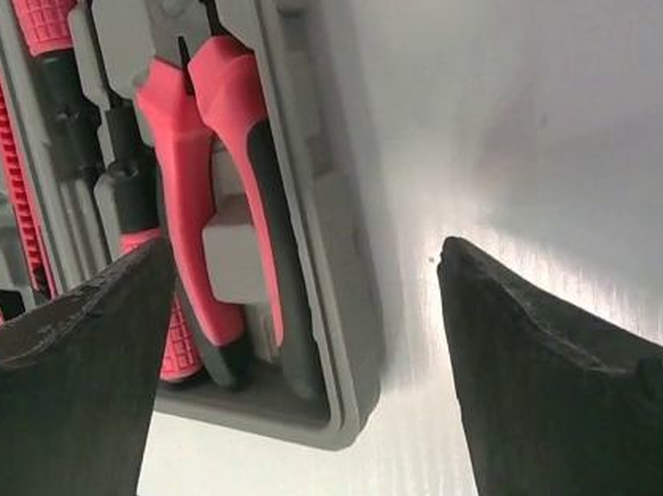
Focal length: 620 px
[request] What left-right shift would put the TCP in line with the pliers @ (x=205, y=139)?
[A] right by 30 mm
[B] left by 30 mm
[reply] B
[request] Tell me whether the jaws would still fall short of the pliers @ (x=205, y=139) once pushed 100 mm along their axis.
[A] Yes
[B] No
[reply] B
